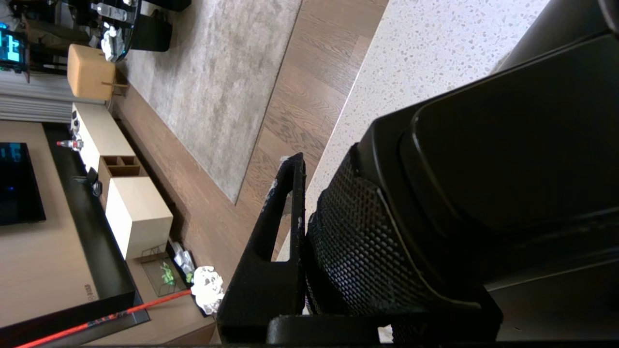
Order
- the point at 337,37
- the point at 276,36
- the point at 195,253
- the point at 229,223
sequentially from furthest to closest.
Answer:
the point at 195,253
the point at 229,223
the point at 276,36
the point at 337,37

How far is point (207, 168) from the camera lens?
2318 mm

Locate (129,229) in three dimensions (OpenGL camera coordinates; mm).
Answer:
(-1452, -419, -2469)

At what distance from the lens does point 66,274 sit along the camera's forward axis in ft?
7.302

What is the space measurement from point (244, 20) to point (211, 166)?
3.304ft

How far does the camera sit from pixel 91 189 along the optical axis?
3099mm

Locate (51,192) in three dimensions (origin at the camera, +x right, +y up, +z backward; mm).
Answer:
(-2401, -143, -2857)

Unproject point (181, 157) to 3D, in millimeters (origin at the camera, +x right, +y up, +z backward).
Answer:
(-1089, 168, -2611)

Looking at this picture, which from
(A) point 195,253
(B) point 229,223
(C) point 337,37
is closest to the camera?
(C) point 337,37

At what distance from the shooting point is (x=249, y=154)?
1928 mm

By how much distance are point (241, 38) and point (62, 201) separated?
2.320 metres

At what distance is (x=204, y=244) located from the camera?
2.427 metres

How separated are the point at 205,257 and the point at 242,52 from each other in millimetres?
1541

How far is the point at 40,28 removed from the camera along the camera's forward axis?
11.326 feet

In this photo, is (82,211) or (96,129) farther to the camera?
(96,129)

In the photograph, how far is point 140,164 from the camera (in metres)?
3.122

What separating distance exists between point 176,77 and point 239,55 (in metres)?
0.937

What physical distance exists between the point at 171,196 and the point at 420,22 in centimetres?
287.4

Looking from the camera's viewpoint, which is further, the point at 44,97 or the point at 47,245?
the point at 44,97

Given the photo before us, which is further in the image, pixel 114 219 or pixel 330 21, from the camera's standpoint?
pixel 114 219

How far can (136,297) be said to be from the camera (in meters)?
2.299

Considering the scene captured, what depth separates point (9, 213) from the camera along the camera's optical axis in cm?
248.2

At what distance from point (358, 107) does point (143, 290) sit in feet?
8.538
